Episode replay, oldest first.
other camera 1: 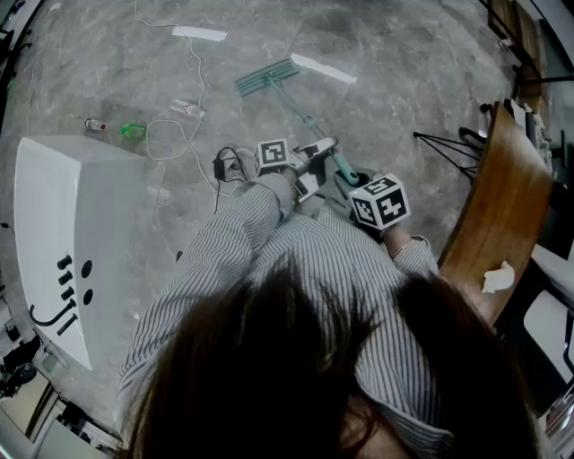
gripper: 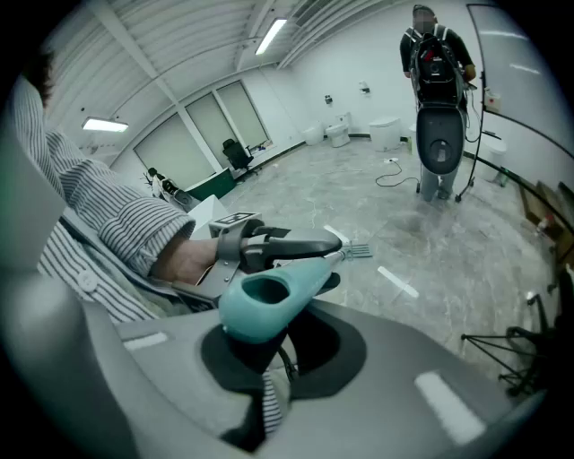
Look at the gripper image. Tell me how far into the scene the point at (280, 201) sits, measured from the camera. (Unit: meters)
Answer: It's about 1.84 meters away.
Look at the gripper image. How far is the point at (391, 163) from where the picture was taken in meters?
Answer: 1.49 meters.
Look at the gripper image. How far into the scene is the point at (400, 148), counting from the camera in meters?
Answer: 1.70 meters, roughly.
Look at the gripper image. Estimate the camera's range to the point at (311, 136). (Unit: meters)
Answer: Close to 3.30 meters.
